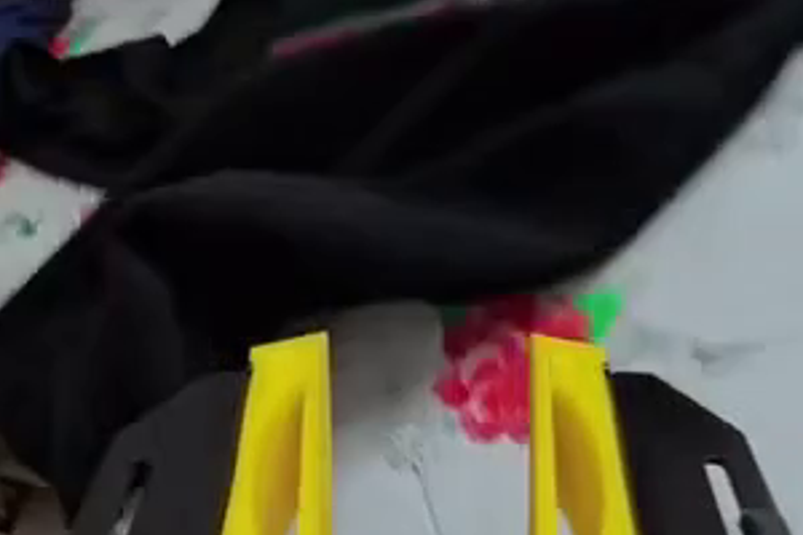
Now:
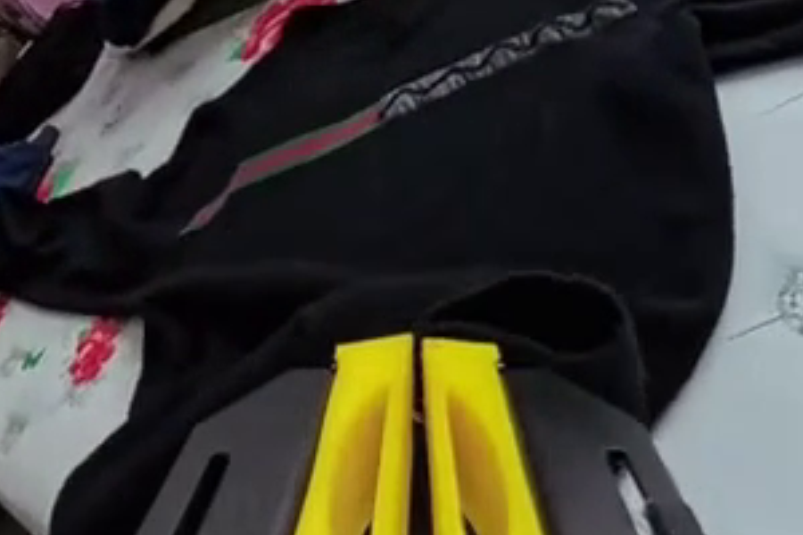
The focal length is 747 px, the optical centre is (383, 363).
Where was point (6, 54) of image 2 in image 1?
out of view
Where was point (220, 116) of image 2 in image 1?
out of view
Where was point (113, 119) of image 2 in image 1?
out of view
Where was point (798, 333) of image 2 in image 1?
out of view
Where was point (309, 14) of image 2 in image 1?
out of view
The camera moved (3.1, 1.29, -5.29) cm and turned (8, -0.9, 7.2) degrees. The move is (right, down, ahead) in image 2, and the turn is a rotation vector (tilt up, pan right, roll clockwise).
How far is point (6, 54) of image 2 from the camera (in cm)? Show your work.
Same point in image 1: out of view, so can't triangulate
Estimated depth ≈ 162.5 cm
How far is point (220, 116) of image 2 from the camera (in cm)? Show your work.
Same point in image 1: out of view, so can't triangulate
Estimated depth ≈ 73.5 cm
